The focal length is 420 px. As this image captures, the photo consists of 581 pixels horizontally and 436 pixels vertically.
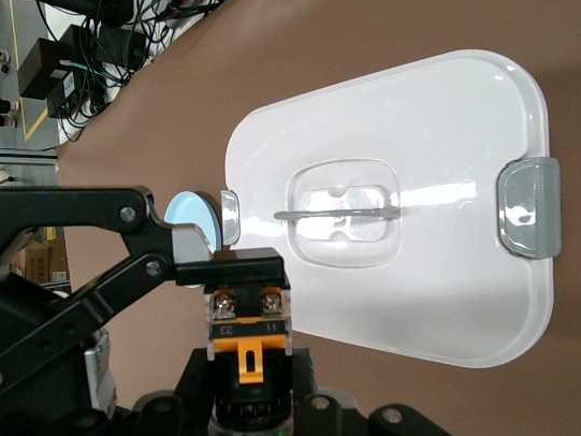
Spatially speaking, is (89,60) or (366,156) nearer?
(366,156)

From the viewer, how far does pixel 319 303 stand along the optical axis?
41.0 centimetres

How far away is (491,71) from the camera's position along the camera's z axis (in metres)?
0.291

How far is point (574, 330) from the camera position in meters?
0.392

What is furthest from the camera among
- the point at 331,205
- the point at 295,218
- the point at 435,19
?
the point at 435,19

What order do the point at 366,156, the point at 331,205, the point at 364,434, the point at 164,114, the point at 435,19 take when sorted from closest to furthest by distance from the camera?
the point at 364,434 → the point at 366,156 → the point at 331,205 → the point at 435,19 → the point at 164,114

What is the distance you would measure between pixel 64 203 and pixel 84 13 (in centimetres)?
105.5

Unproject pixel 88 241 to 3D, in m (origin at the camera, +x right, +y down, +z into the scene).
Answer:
(-0.577, 0.066, 1.166)

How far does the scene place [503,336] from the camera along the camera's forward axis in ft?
0.964

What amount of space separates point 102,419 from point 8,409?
0.040 m

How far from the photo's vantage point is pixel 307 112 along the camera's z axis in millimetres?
404

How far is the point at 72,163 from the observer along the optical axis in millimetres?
1195

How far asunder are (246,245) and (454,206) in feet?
0.784

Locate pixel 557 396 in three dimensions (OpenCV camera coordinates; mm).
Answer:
(256, 172, 402)

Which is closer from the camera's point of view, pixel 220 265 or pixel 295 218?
pixel 220 265

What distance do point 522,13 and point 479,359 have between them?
334mm

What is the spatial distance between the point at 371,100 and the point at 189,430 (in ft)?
0.995

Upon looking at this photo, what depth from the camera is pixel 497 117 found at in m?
0.289

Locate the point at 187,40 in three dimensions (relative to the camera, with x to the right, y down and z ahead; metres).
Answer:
(-0.198, -0.340, 0.788)

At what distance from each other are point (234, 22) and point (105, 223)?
66.4 cm

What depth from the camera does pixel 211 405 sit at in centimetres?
14.4

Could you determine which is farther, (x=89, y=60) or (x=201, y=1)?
(x=89, y=60)

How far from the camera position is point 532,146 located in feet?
0.912
